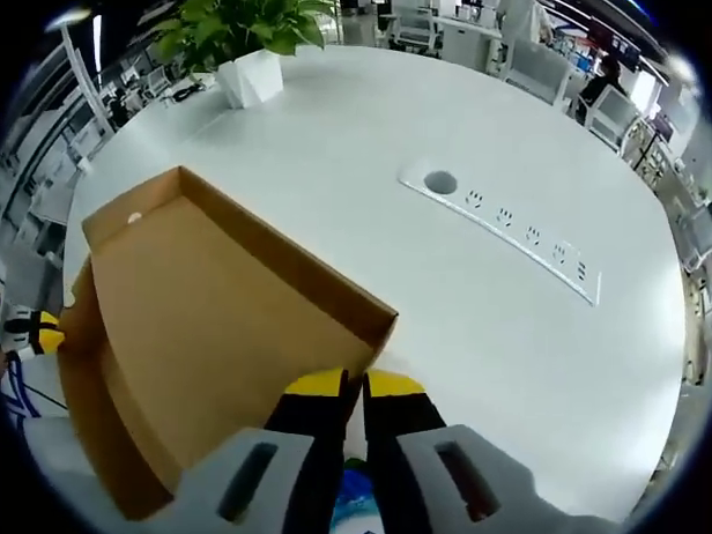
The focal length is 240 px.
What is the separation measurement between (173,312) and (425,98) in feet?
1.657

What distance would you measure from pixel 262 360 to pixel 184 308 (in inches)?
3.12

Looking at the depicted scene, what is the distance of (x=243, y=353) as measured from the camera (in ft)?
0.474

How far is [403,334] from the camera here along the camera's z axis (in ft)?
0.639

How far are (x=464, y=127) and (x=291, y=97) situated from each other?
346 millimetres

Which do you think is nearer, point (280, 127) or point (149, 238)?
point (149, 238)

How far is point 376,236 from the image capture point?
9.39 inches

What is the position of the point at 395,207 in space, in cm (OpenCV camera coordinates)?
(4.3, -6.4, 25.3)

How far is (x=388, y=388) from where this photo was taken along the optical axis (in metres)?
0.091

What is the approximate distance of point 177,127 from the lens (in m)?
0.442

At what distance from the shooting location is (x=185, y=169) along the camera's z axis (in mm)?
229

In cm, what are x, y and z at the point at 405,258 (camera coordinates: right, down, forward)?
(4.6, -0.8, 22.6)

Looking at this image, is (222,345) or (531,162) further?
(531,162)

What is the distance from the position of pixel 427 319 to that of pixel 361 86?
0.477 m

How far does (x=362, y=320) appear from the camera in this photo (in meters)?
0.158

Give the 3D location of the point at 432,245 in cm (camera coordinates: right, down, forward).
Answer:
(7.5, -2.1, 23.0)

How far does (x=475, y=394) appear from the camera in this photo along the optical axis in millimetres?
166

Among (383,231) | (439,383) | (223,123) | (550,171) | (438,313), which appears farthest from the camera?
(223,123)

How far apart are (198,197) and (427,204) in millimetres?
256

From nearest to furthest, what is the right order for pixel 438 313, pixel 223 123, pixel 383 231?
pixel 438 313, pixel 383 231, pixel 223 123

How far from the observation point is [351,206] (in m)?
0.258

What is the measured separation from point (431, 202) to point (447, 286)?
98 millimetres

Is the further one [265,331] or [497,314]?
[497,314]
